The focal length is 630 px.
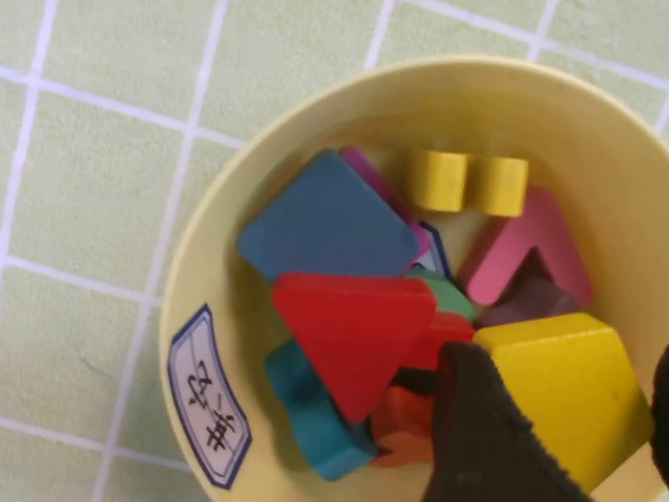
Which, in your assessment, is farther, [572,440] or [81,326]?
[81,326]

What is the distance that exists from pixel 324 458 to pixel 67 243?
0.299 feet

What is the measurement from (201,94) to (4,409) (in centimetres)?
10.8

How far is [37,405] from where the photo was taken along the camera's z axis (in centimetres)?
18.6

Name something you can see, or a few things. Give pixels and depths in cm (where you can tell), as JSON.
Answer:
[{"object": "blue square", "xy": [325, 224], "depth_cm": 14.8}, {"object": "white handwritten label", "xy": [210, 413]}, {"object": "yellow bowl", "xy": [200, 263]}, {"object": "red triangle", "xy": [355, 325]}]

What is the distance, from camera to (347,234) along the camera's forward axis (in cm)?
14.8

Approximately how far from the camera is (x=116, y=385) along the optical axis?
18.5 cm

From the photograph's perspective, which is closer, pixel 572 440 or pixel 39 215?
pixel 572 440

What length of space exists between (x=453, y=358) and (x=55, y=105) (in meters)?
0.126

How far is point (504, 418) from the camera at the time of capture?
0.245 ft

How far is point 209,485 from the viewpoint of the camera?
13.6 cm

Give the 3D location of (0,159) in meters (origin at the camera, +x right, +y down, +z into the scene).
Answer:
(-0.089, -0.026, 0.171)

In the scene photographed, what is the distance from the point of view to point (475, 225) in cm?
17.5

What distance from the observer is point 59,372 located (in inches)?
7.25

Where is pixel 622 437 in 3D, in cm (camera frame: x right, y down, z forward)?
(5.1, 3.3, 11.6)

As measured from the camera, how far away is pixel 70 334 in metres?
0.182

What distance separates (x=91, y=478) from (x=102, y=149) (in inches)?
3.85
